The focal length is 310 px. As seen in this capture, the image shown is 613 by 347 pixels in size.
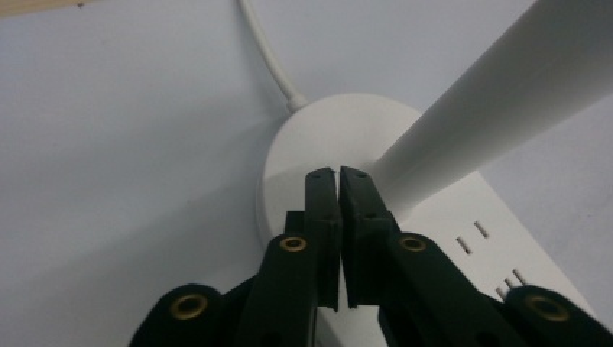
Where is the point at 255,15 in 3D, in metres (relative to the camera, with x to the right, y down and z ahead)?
(-0.031, -0.096, 0.189)

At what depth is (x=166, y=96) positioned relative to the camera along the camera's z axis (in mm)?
158

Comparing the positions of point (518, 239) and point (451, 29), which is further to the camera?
point (451, 29)

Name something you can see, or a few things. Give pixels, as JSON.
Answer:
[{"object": "white cord", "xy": [271, 61]}]

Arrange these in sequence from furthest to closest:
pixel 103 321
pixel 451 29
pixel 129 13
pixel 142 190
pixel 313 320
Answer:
pixel 451 29
pixel 129 13
pixel 142 190
pixel 103 321
pixel 313 320

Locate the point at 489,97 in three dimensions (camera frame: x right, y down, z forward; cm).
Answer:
(3.9, -1.6, 6.6)

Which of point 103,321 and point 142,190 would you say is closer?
point 103,321

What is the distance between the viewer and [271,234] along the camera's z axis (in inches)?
4.51

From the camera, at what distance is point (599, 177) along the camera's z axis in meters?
0.21

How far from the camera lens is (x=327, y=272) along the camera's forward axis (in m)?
0.07

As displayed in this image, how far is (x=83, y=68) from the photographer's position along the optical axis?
0.15 metres

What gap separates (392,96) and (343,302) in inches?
5.41

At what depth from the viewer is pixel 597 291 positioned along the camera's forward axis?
17.2 centimetres

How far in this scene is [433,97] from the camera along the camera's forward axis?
7.87 inches

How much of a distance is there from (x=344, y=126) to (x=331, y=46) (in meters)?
0.08

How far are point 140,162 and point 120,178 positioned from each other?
1.1 cm

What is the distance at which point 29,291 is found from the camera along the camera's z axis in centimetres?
11.6

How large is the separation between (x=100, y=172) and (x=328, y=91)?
0.403ft
